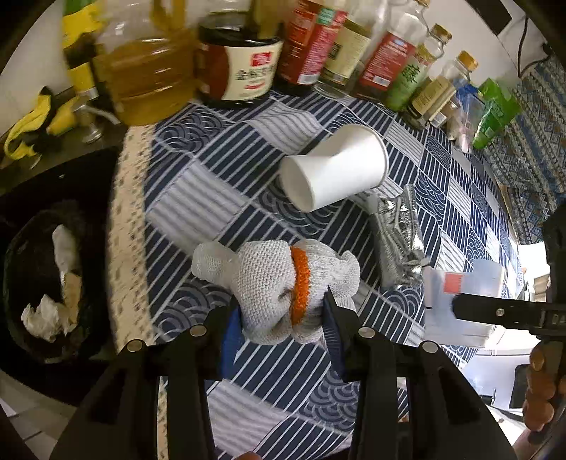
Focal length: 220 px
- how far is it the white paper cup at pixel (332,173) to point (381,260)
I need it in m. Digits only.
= 0.095
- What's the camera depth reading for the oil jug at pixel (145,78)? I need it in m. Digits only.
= 0.141
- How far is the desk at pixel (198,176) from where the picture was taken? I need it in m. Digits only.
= 0.197
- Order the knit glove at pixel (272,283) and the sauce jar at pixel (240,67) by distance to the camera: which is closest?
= knit glove
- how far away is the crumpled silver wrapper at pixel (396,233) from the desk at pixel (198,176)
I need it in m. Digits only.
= 0.196
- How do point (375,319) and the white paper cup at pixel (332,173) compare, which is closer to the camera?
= white paper cup at pixel (332,173)
